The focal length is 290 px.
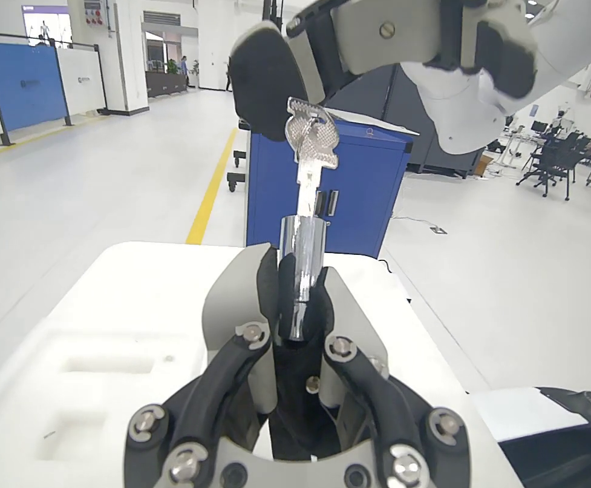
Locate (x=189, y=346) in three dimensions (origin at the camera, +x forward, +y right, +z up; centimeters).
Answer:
(35.2, -13.3, -12.8)

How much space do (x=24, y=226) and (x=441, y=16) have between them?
2.409 m

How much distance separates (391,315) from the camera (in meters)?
0.510

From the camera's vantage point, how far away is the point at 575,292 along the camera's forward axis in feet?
6.448

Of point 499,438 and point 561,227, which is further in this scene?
point 561,227

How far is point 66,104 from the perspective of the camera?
13.842 ft

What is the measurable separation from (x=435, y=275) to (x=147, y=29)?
25.342 ft

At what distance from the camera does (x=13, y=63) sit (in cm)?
320.5

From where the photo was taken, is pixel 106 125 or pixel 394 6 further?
pixel 106 125

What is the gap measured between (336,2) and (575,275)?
3.046m

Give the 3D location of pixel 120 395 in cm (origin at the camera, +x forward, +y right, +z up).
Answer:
(28.8, -18.7, -15.9)

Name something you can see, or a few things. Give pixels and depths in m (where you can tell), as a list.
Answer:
- chrome cylinder [300,264]: 0.112 m
- silver key [311,143]: 0.133 m
- blue cabinet [321,192]

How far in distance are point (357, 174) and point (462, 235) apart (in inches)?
76.23

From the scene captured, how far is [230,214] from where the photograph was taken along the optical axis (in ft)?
7.564

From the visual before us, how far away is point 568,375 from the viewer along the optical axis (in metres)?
1.271

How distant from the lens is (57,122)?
14.116 ft

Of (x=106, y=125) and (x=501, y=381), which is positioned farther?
(x=106, y=125)

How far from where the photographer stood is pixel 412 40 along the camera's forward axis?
0.163m
